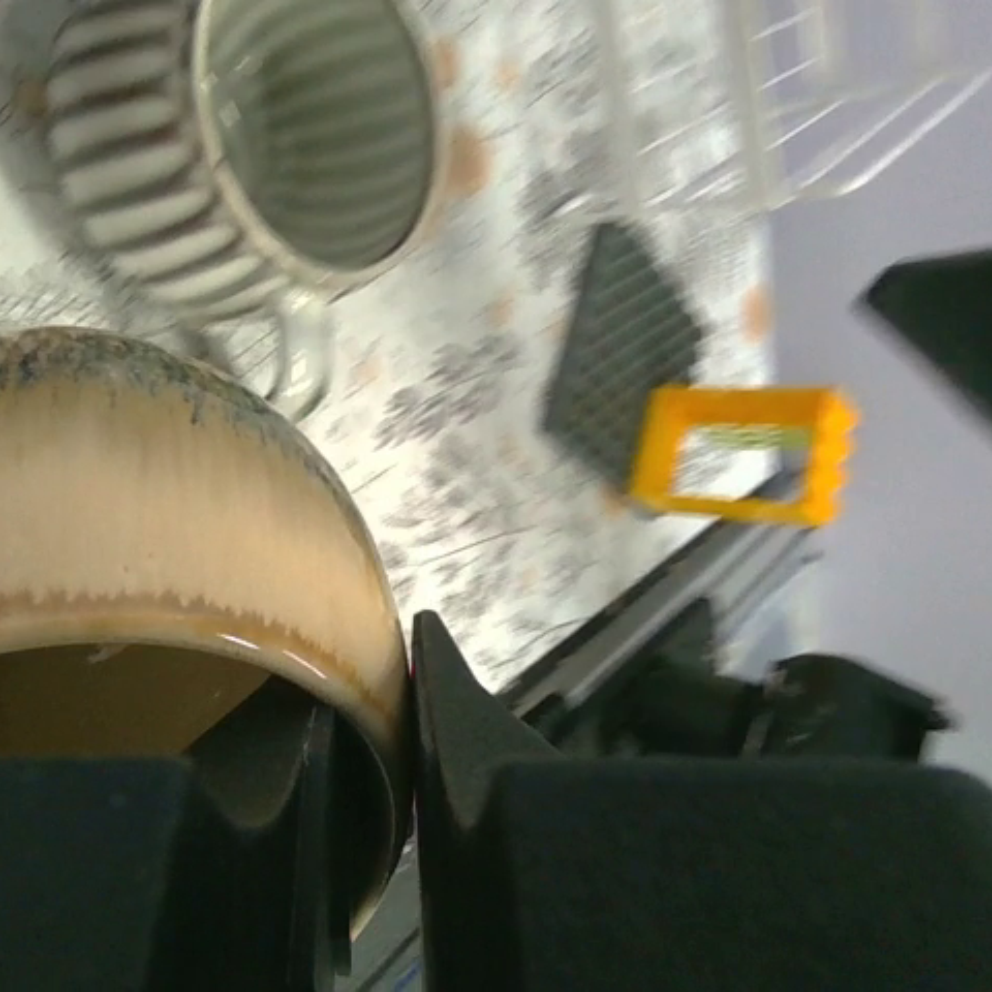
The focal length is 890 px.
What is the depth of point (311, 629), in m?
0.098
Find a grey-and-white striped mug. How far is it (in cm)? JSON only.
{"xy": [308, 129], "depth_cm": 27.9}
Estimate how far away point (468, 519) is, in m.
0.396
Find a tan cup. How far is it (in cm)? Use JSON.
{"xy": [27, 542], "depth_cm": 8.5}
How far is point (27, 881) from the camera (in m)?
0.032
